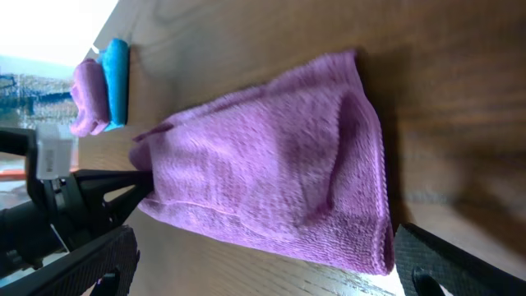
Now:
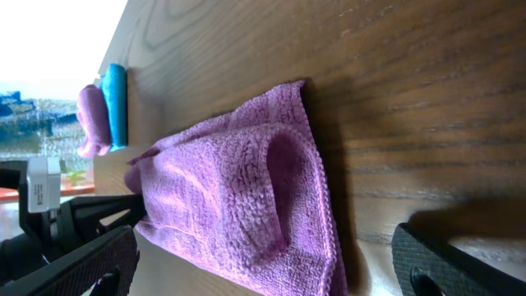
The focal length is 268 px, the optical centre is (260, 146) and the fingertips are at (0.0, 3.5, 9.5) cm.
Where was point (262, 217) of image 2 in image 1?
[320, 175]
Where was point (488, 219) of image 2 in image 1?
out of view
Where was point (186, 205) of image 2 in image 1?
[208, 177]
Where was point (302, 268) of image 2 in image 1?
[350, 228]
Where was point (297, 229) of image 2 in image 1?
[342, 193]
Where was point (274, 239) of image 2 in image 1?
[321, 202]
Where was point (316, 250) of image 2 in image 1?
[365, 211]
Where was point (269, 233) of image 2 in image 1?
[320, 194]
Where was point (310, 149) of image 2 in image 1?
[369, 112]
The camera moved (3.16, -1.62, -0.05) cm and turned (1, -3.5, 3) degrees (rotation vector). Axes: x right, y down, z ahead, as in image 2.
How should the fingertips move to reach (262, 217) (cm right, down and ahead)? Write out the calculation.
Match in image 1: (320, 175)
Lens distortion: small
With the camera's turn undone = (320, 175) rotated by (-1, 3.5, -3) degrees = (339, 177)
Disparity in x = 339 - 262 = 77 px
Pixels from centre = 339 - 260 = 79 px
Depth = (focal length × move right - pixels from centre × move ahead) / disparity = (268 × 3.16 - 79 × (-0.05)) / 77 = (846.88 - (-3.95)) / 77 = 850.83 / 77 = 11.0 cm
Right of the camera = (x - centre x) × depth / focal length = (262 - 260) × 11.0 / 268 = 0.1 cm
Down from the camera = (y - centre y) × depth / focal length = (217 - 146) × 11.0 / 268 = 2.9 cm
From the fingertips = (right, down, depth) - fingertips = (0.1, 2.9, 11.0) - (0.0, 3.5, 9.5) = (0.1, -0.6, 1.5) cm
Is that point where the fingertips would close? no
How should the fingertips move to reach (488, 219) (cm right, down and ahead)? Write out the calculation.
Match in image 1: out of view, so can't triangulate
Depth by eye ≈ 7.7 cm
Right of the camera = (x - centre x) × depth / focal length = (488 - 260) × 7.7 / 268 = 6.6 cm
Down from the camera = (y - centre y) × depth / focal length = (219 - 146) × 7.7 / 268 = 2.1 cm
From the fingertips = (right, down, depth) - fingertips = (6.6, 2.1, 7.7) - (0.0, 3.5, 9.5) = (6.6, -1.4, -1.8) cm
Is that point where the fingertips would close? no
